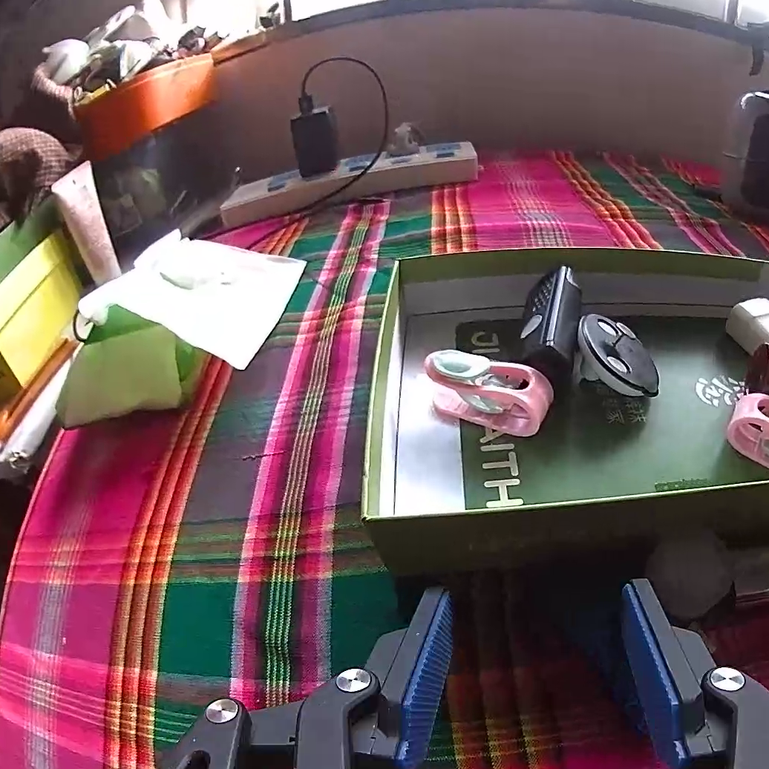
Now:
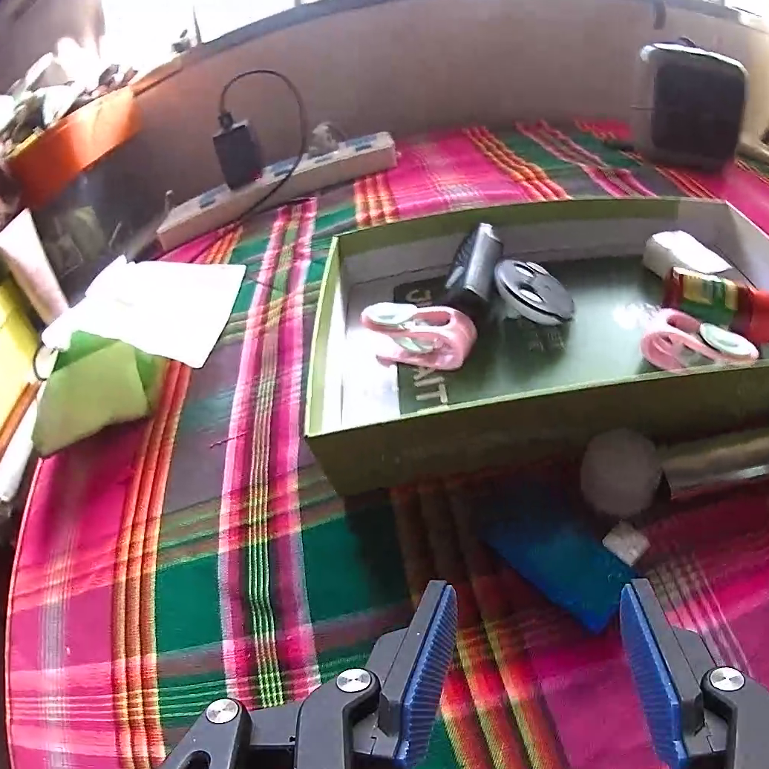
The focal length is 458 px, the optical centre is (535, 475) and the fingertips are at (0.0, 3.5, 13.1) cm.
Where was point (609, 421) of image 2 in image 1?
[684, 516]
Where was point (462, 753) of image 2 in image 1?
out of view
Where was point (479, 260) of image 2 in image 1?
[560, 311]
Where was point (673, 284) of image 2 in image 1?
[766, 364]
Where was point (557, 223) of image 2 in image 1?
[641, 274]
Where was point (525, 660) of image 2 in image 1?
[558, 758]
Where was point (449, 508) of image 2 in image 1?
[501, 590]
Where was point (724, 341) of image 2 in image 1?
out of view
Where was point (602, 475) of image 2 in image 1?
[669, 575]
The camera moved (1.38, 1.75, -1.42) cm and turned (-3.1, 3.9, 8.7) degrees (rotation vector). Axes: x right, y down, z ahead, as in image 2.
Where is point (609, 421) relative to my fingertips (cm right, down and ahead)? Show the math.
Same point in image 1: (684, 516)
Lens distortion: small
Corrected for the turn = (684, 516) rotated by (3.1, -3.9, -8.7) degrees = (653, 470)
Parallax in y = 470 - 421 = 49 px
Pixels from centre = 470 - 475 = -5 px
Depth = (focal length · move down - pixels from centre · move ahead) / parallax = (458 · 1.75 - (-5) · (-1.42)) / 49 = (801.5 - 7.1) / 49 = 794.4 / 49 = 16.2 cm
Right of the camera = (x - centre x) · depth / focal length = (609 - 535) · 16.2 / 458 = 2.6 cm
Down from the camera = (y - centre y) · depth / focal length = (421 - 475) · 16.2 / 458 = -1.9 cm
Offset = (right, down, depth) - fingertips = (2.6, -1.9, 16.2) - (0.0, 3.5, 13.1) = (2.6, -5.4, 3.1) cm
Is that point where the fingertips would close? no
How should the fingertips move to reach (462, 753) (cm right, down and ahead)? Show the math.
Same point in image 1: out of view, so can't triangulate
Depth ≈ 11.7 cm
Right of the camera ≈ -2.2 cm
Down from the camera ≈ 8.3 cm
Offset = (right, down, depth) - fingertips = (-2.2, 8.3, 11.7) - (0.0, 3.5, 13.1) = (-2.2, 4.8, -1.4) cm
Is that point where the fingertips would close? no
